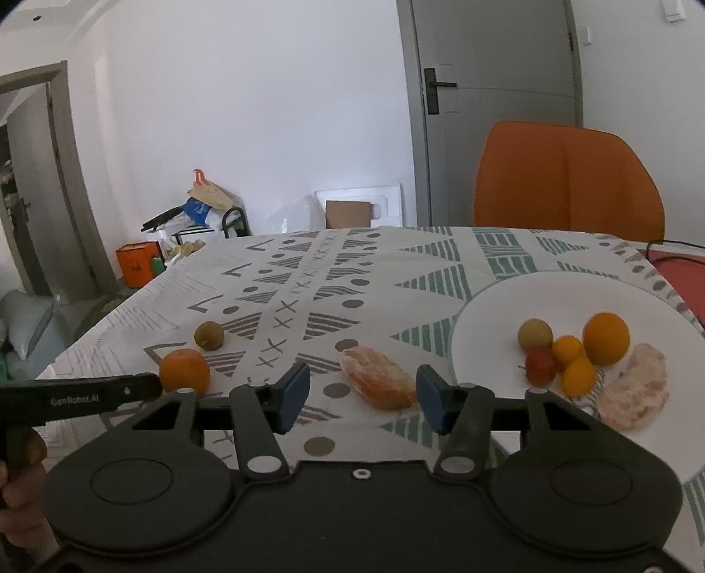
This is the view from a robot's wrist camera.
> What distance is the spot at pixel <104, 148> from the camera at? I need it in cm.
179.7 centimetres
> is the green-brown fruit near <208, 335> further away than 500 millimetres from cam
no
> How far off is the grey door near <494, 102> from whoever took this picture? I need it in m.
1.297 metres
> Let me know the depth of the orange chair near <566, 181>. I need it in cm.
60.7 centimetres
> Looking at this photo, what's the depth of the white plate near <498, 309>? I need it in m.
0.230 metres
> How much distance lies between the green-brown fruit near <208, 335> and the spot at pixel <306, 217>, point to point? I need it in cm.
140.9 centimetres
